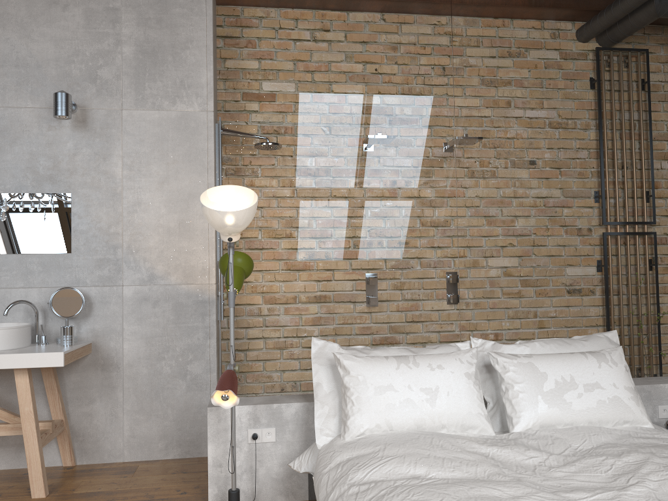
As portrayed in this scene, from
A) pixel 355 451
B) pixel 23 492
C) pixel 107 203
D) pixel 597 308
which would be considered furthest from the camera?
pixel 107 203

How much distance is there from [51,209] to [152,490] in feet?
5.94

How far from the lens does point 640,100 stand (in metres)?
3.54

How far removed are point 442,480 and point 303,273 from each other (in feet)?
4.72

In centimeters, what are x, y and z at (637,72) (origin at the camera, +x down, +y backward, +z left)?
(-109, -355, -186)

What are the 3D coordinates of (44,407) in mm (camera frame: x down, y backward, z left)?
(968, -3570, 1789)

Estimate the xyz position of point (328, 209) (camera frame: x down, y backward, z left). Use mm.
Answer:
(-232, -3238, 31)

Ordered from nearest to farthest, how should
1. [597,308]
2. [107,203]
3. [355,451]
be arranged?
1. [355,451]
2. [597,308]
3. [107,203]

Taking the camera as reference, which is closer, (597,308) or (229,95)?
(229,95)

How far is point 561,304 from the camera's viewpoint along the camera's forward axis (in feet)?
11.2

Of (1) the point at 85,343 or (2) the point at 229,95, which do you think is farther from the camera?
(1) the point at 85,343

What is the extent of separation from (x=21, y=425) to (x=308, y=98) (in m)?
2.47

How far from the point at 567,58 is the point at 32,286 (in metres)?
3.56

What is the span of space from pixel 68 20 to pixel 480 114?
265 centimetres

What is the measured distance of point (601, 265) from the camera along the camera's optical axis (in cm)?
346

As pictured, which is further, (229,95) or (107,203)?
(107,203)

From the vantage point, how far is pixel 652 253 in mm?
3509

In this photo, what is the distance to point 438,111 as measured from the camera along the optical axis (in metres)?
3.35

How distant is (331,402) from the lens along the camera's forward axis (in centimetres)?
277

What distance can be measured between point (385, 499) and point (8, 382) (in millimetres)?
2702

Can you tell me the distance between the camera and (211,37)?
10.5 feet

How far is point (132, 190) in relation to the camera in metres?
3.70

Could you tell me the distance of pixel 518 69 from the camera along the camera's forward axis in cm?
344
